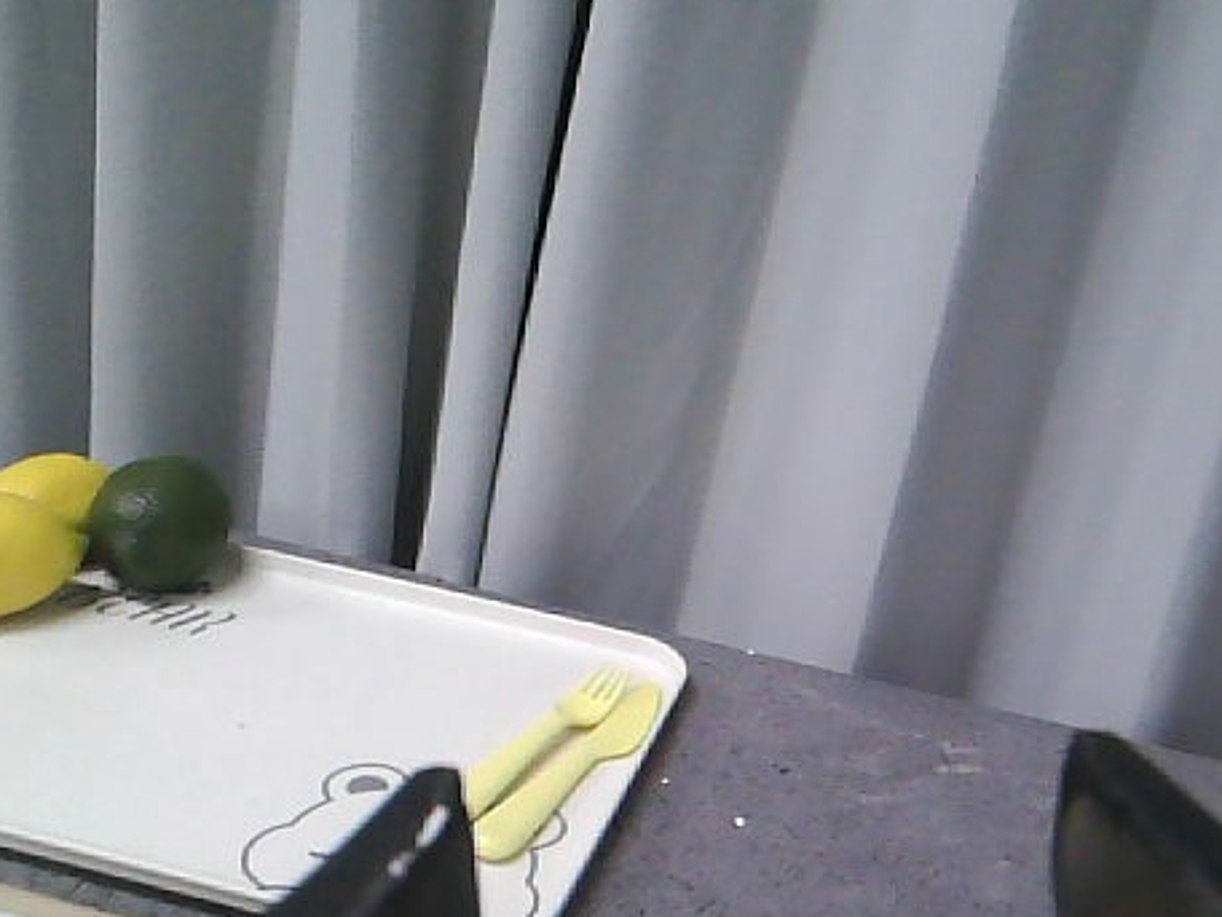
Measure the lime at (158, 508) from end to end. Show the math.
Physical size ≈ 6.8 cm
Edge pixels: (158, 457), (158, 591)
Apparent size = 591 − 457 = 134 px
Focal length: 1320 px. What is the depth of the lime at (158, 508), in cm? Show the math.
Distance from the camera = focal length × physical size ÷ apparent size = 1320 × 6.8 ÷ 134 = 67.0 cm
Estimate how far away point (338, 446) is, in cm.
73.9
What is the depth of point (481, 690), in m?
0.641
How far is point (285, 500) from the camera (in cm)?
77.6
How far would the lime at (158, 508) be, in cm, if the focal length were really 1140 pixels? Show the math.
Distance from the camera = focal length × physical size ÷ apparent size = 1140 × 6.8 ÷ 134 = 57.9 cm
